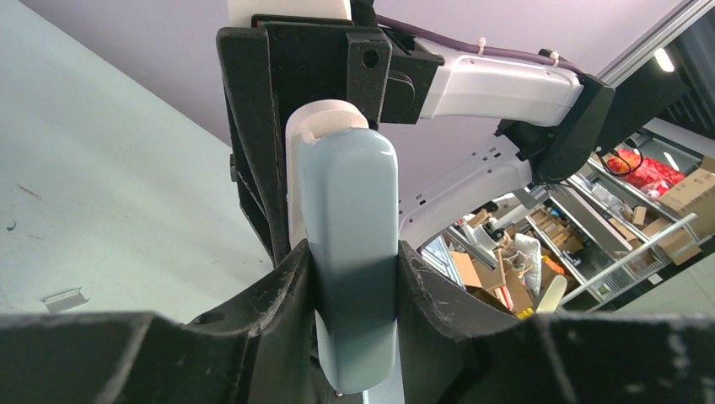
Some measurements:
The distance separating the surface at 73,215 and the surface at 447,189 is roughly 0.40 m.
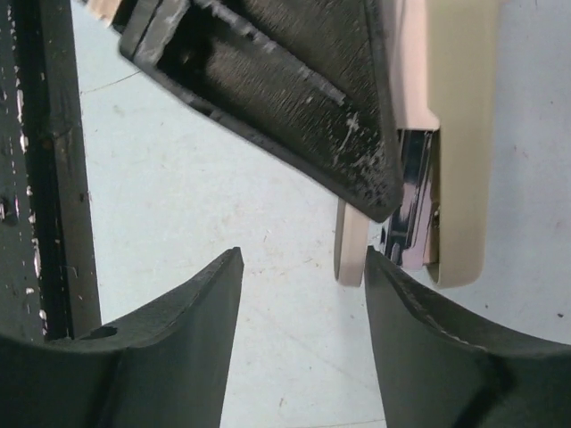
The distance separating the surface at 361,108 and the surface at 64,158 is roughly 0.23 m.
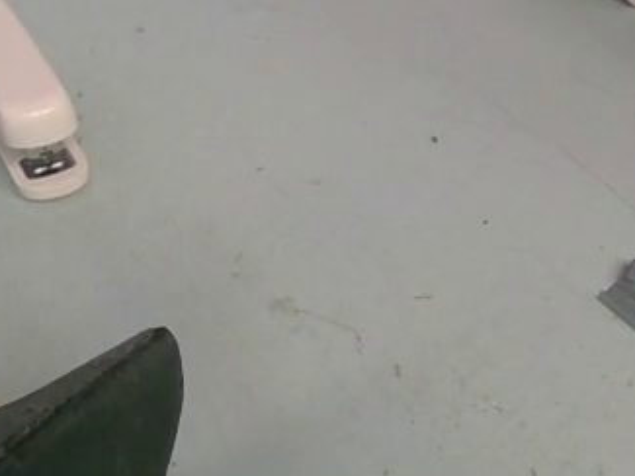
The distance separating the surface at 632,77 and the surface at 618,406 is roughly 0.22 m.
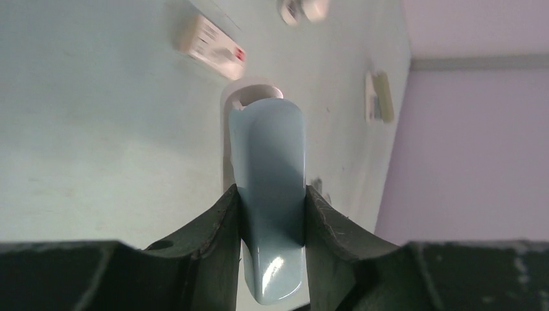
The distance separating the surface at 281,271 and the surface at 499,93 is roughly 0.93 m.
